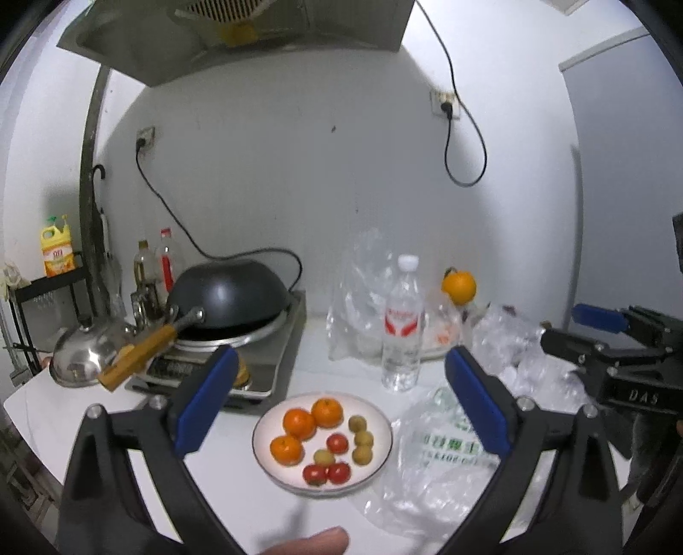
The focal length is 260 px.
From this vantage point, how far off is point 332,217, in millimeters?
705 mm

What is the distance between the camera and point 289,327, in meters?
0.495 m

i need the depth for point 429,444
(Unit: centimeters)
28.8 cm

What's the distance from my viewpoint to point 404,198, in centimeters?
68.6 cm

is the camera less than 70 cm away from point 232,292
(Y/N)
Y

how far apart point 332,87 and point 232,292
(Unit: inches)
24.5 in

